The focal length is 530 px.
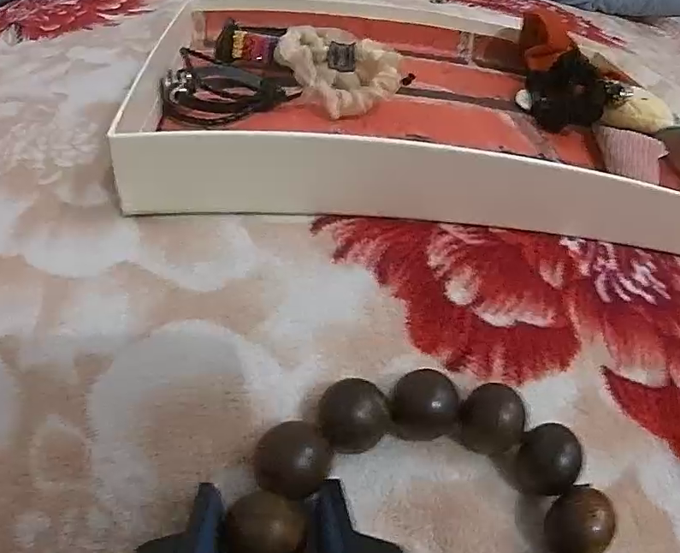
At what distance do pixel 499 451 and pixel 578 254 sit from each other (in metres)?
0.11

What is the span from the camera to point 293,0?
35.2 cm

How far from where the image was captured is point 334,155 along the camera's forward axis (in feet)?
0.59

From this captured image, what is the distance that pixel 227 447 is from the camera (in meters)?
0.13

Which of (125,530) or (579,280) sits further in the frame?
(579,280)

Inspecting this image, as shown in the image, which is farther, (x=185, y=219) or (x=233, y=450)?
(x=185, y=219)

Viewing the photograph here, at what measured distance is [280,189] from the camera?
0.618 feet

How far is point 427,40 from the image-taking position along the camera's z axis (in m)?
0.38

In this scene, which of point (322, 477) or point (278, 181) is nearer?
point (322, 477)

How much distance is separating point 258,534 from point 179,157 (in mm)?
127

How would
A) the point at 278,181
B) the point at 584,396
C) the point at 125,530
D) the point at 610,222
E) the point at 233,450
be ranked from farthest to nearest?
the point at 610,222
the point at 278,181
the point at 584,396
the point at 233,450
the point at 125,530

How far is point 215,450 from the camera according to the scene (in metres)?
0.12

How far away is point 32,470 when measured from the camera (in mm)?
111

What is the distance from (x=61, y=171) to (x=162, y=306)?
3.86 inches

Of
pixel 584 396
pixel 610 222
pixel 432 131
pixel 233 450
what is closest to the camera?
pixel 233 450

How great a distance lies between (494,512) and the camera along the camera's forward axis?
0.12 meters

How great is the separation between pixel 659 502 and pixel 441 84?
0.28 m

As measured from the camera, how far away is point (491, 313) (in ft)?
0.58

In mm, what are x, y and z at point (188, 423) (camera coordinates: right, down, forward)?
(-39, 38, 130)

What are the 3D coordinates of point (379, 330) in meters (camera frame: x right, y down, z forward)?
(0.012, 0.016, 0.163)

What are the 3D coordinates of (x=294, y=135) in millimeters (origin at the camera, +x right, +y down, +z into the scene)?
(-14, -48, 174)

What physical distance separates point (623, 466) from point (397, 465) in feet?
0.24

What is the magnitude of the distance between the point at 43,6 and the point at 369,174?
518 mm
